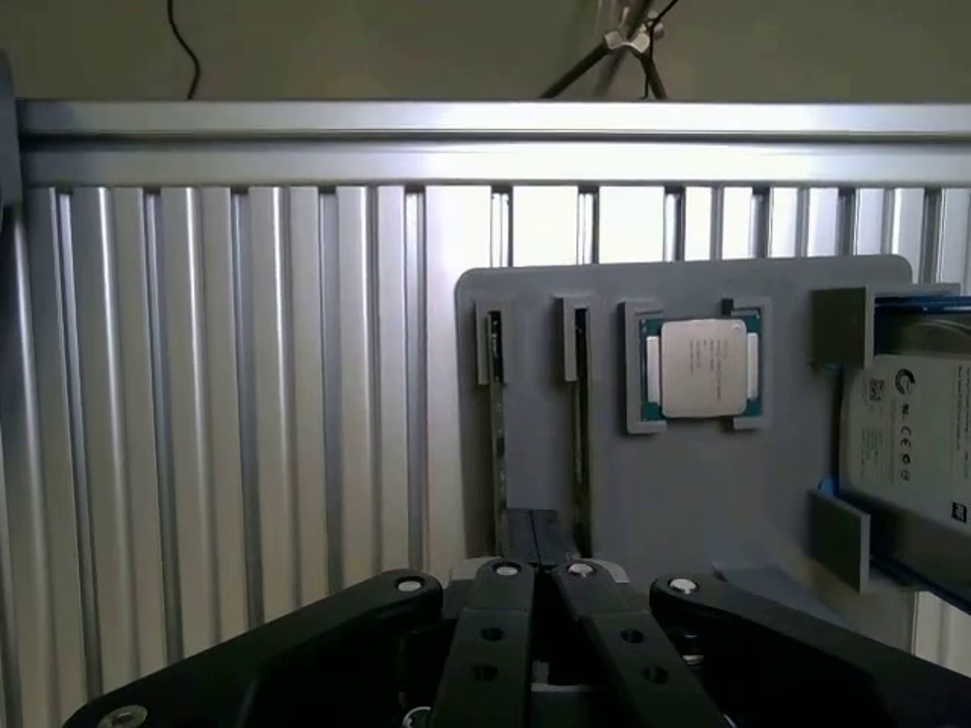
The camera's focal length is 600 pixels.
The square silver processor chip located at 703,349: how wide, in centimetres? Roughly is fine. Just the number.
4
